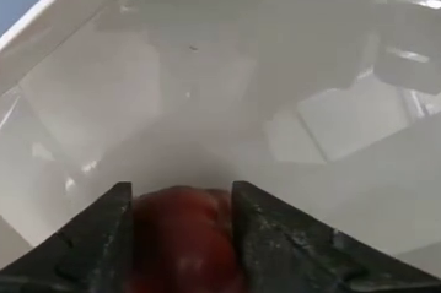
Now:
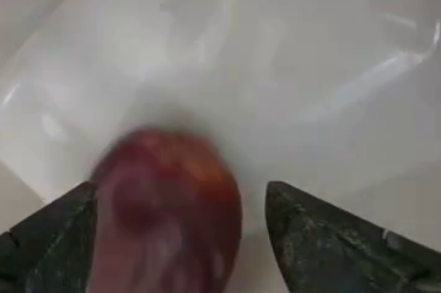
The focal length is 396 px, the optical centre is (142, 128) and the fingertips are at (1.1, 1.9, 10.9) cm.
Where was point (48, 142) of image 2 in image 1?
[40, 181]
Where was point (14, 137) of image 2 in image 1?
[1, 175]
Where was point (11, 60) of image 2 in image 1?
[6, 95]
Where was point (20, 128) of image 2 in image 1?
[8, 164]
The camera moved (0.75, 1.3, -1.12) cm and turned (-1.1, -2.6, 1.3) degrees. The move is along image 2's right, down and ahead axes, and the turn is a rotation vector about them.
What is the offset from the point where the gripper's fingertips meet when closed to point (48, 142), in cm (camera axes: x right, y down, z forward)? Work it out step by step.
Same point in image 1: (40, 181)
Lens distortion: small
Corrected for the turn = (40, 181) rotated by (1.1, 2.6, -1.3) degrees = (60, 175)
Shift in y = 175 - 142 = 33 px
Pixels from centre = 175 - 128 = 47 px
Depth = (focal length · move down - pixels from centre · move ahead) / shift = (396 · 1.3 - 47 · (-1.12)) / 33 = (514.8 - (-52.64)) / 33 = 567.44 / 33 = 17.2 cm
Right of the camera = (x - centre x) · depth / focal length = (48 - 142) · 17.2 / 396 = -4.1 cm
Down from the camera = (y - centre y) · depth / focal length = (142 - 128) · 17.2 / 396 = 0.6 cm
Offset = (right, down, depth) - fingertips = (-4.1, 0.6, 17.2) - (1.1, 1.9, 10.9) = (-5.2, -1.3, 6.3) cm
Between the fingers? no
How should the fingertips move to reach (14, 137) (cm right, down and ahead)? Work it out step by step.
Same point in image 1: (1, 175)
Lens distortion: small
Corrected for the turn = (1, 175) rotated by (1.1, 2.6, -1.3) degrees = (22, 170)
Shift in y = 170 - 137 = 33 px
Pixels from centre = 170 - 128 = 42 px
Depth = (focal length · move down - pixels from centre · move ahead) / shift = (396 · 1.3 - 42 · (-1.12)) / 33 = (514.8 - (-47.04)) / 33 = 561.84 / 33 = 17.0 cm
Right of the camera = (x - centre x) · depth / focal length = (14 - 142) · 17.0 / 396 = -5.5 cm
Down from the camera = (y - centre y) · depth / focal length = (137 - 128) · 17.0 / 396 = 0.4 cm
Offset = (right, down, depth) - fingertips = (-5.5, 0.4, 17.0) - (1.1, 1.9, 10.9) = (-6.6, -1.5, 6.1) cm
Between the fingers? no
